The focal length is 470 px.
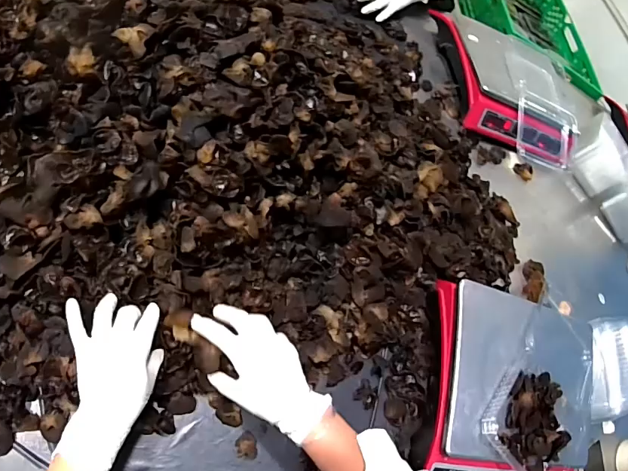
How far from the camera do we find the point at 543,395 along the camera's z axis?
0.525m

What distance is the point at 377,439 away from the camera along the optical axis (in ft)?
1.391

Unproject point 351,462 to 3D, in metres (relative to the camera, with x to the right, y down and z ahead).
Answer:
(0.044, 0.208, 0.398)

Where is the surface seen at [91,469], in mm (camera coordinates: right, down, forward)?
(-187, 205, 333)

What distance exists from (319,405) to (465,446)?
0.668ft

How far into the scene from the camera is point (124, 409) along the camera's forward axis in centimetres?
38.0

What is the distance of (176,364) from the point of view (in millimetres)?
488

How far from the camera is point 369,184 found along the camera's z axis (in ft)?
2.002

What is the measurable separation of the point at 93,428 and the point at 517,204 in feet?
2.680

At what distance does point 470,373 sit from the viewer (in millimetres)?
537

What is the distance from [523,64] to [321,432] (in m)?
0.826

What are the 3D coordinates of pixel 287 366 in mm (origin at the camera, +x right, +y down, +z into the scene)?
(-26, 137, 476)

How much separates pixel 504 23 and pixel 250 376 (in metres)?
1.283

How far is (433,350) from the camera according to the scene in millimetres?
632

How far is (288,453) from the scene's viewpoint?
1.685ft

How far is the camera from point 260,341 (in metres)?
0.487

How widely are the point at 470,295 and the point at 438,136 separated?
11.99 inches

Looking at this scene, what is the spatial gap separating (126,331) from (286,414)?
18.2 centimetres
